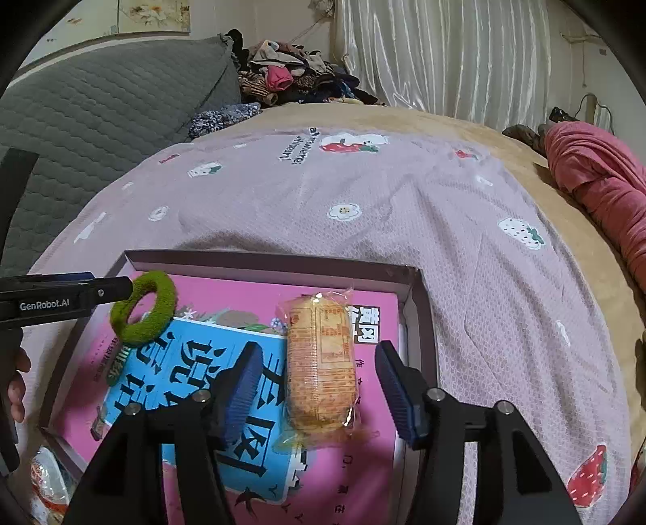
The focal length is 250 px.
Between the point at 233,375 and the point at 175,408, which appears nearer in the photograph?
the point at 175,408

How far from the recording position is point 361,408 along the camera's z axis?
137 millimetres

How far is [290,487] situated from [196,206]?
0.33m

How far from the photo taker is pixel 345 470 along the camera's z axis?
0.11 meters

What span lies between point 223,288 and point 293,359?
10.7 cm

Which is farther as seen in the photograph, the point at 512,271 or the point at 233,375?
the point at 512,271

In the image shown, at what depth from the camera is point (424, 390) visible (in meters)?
0.08

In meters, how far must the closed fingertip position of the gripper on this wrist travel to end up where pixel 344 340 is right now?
0.02

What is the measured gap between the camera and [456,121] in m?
0.86

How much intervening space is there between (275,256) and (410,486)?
7.42 inches

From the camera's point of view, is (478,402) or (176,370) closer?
(478,402)

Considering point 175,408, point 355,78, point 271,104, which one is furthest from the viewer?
point 355,78

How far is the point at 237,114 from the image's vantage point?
86.9cm

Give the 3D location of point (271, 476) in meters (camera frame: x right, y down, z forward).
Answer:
(-0.029, 0.114, 0.111)

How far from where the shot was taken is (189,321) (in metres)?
0.19

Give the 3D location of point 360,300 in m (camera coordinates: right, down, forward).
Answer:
(0.031, 0.014, 0.190)

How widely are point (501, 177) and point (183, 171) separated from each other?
63.4 cm

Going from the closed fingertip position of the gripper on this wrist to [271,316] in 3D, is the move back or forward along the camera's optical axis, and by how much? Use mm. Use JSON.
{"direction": "forward", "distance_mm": 59}

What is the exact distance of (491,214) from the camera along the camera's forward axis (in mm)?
264

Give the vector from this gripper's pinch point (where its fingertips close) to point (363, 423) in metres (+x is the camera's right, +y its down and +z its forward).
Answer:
(0.025, 0.049, 0.002)

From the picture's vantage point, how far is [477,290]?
0.617 ft

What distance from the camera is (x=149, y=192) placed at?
0.37 metres

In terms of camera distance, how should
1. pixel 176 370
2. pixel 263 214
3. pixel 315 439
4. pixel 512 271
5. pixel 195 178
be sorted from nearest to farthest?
1. pixel 315 439
2. pixel 176 370
3. pixel 512 271
4. pixel 263 214
5. pixel 195 178

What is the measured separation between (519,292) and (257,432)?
0.25 meters

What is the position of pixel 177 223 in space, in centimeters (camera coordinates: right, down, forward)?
(-18.6, -7.7, 27.8)

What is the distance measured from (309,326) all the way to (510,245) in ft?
0.81

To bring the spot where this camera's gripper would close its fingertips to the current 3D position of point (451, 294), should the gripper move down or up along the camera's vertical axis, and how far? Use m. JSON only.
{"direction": "up", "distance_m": 0.026}
